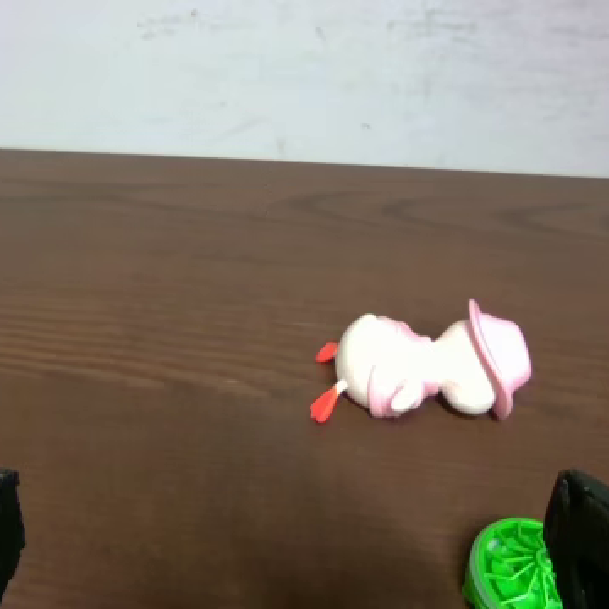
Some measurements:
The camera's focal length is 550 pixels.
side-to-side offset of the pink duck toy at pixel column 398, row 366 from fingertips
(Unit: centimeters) Looks like 7cm right.
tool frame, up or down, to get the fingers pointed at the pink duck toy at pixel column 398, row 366 Move the gripper down.
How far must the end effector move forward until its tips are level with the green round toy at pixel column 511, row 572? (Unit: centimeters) I'd say 8cm.
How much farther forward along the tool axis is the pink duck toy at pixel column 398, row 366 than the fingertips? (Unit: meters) Still 0.18m.
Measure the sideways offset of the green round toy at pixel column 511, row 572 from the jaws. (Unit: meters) Estimate: 0.10m right.
